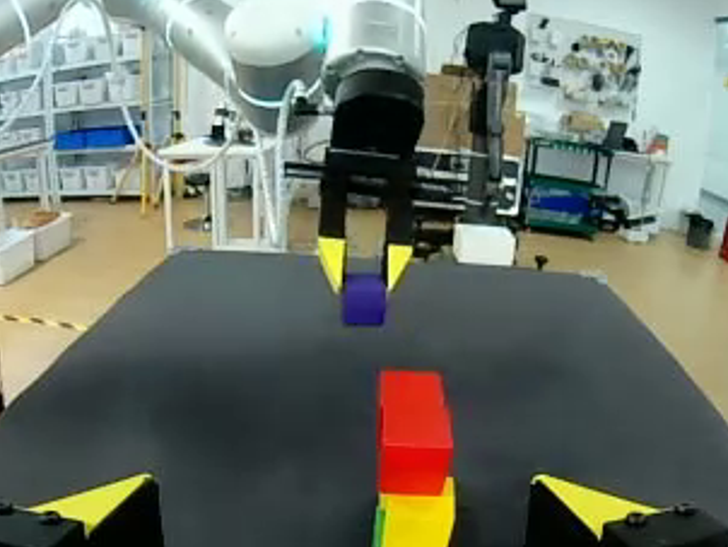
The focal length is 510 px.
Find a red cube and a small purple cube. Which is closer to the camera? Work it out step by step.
Red cube: at (413, 413), depth ≈ 22.9 cm
Small purple cube: at (365, 287), depth ≈ 36.9 cm
Depths: 22.9 < 36.9
Closer: red cube
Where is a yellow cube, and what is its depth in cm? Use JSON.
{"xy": [420, 521], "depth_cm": 20.8}
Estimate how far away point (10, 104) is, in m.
3.883
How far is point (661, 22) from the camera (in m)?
3.694
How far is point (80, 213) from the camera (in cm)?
389.5
